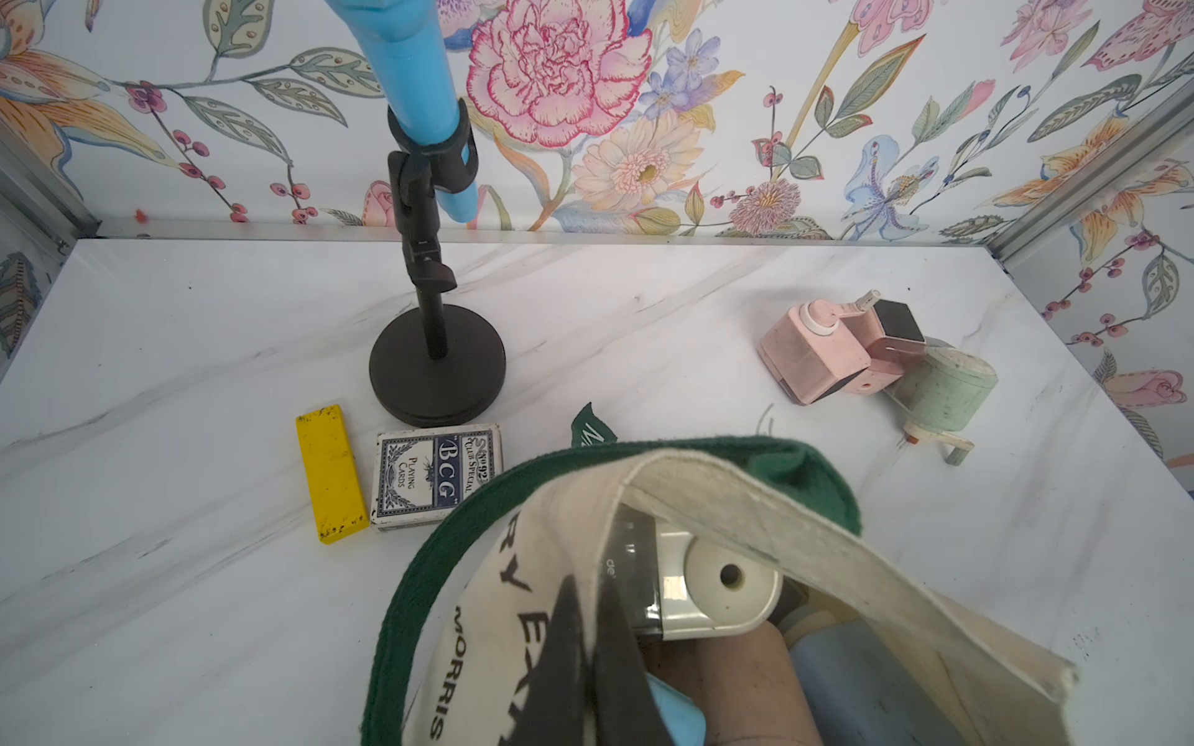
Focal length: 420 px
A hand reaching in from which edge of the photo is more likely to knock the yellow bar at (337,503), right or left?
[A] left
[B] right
A
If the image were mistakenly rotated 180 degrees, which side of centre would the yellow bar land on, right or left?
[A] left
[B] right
B
